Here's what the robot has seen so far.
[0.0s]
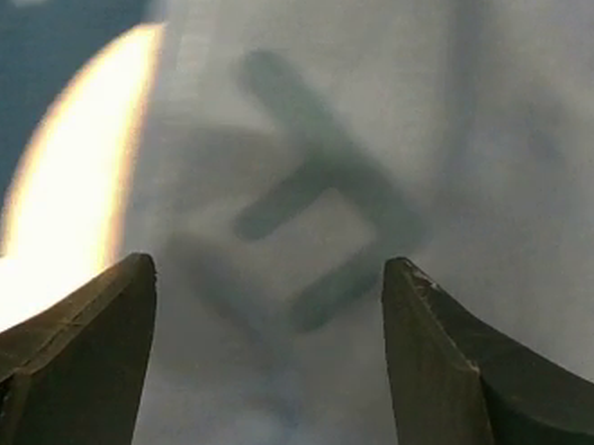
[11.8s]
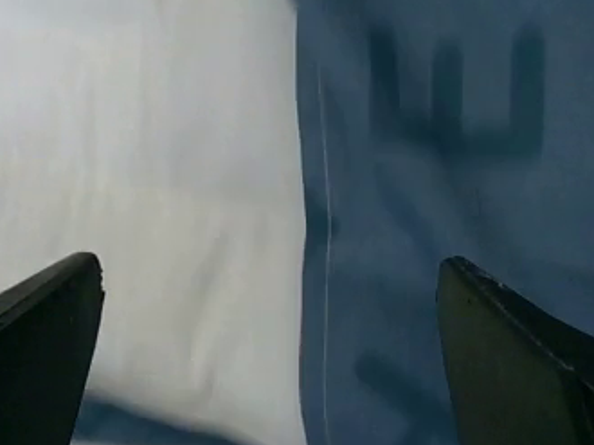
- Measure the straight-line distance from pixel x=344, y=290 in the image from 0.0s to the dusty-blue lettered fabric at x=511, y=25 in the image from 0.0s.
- roughly 0.069 m
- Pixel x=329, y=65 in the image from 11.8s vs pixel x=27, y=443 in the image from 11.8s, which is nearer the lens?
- pixel x=27, y=443 in the image from 11.8s
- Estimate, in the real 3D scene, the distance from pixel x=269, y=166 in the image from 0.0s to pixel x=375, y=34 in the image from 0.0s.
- roughly 0.036 m
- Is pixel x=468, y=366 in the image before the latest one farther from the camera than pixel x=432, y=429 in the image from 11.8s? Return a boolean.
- false
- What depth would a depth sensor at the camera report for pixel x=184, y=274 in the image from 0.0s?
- roughly 0.163 m
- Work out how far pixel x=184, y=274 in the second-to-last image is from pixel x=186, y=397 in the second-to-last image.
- roughly 0.032 m
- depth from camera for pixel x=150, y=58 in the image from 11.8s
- roughly 0.302 m
